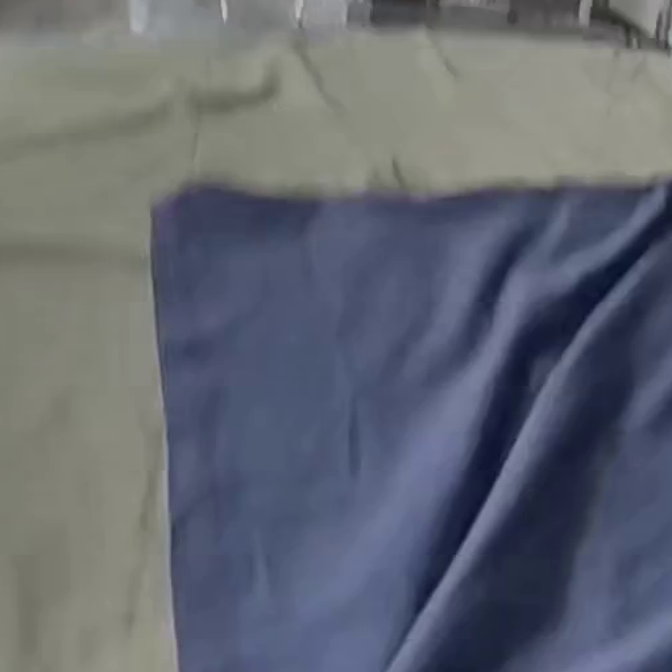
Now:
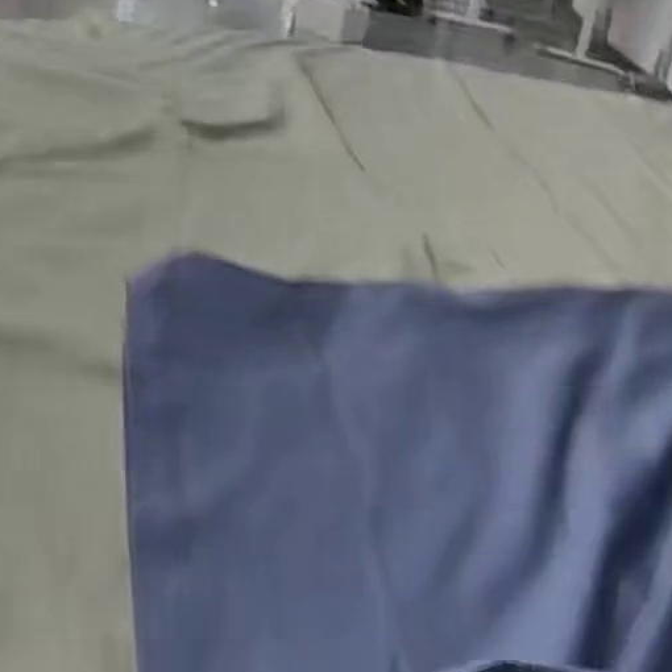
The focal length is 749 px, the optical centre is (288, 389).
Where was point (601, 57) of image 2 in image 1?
[603, 22]
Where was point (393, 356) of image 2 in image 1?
[360, 236]
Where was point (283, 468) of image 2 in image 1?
[272, 307]
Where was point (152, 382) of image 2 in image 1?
[172, 263]
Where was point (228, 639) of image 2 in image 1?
[230, 406]
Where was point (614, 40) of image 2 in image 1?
[615, 5]
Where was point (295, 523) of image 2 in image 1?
[280, 339]
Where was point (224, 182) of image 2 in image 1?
[226, 135]
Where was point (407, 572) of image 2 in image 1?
[364, 363]
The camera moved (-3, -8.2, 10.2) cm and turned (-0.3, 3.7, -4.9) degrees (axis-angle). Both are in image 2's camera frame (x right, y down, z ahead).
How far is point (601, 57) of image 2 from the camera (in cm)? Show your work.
Same point in image 1: (603, 22)
Lens distortion: too large to triangulate
Depth ≈ 372.2 cm
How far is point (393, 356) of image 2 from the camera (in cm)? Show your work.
Same point in image 1: (360, 236)
Lens distortion: small
Without the rotation = (360, 236) rotated by (0.3, -3.7, 4.9) degrees = (324, 237)
Parallax in y = 237 − 356 = -119 px
Pixels from centre = 237 − 389 = -152 px
Depth = (focal length × move down − pixels from centre × move ahead) ÷ parallax = (749 × (-8.2) − (-152) × 10.2) ÷ (-119) = (-6141.8 − (-1550.4)) ÷ (-119) = -4591.4 ÷ (-119) = 38.6 cm
